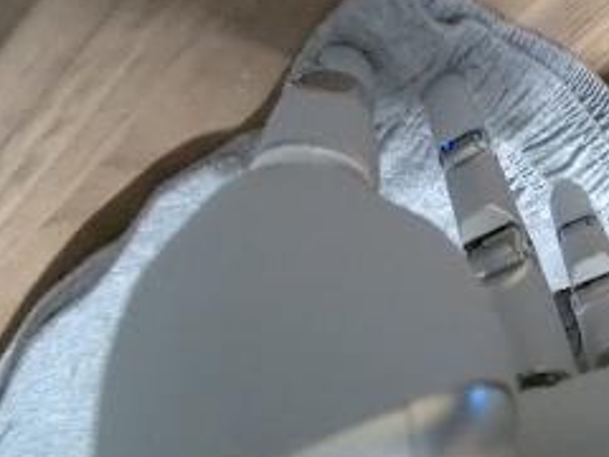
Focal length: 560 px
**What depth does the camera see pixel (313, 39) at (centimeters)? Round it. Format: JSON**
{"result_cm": 15}

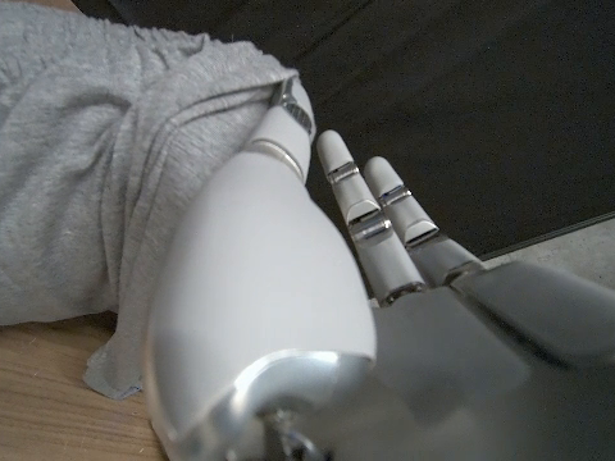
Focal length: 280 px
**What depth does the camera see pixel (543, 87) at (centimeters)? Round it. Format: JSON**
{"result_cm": 58}

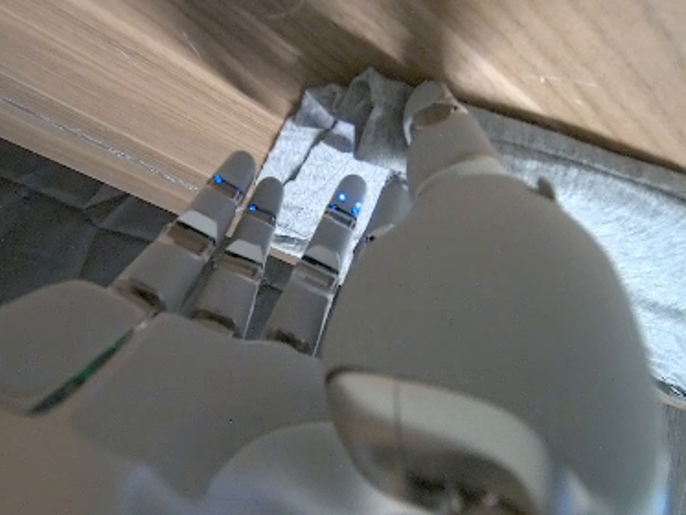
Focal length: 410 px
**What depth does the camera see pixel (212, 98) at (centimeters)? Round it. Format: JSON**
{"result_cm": 17}

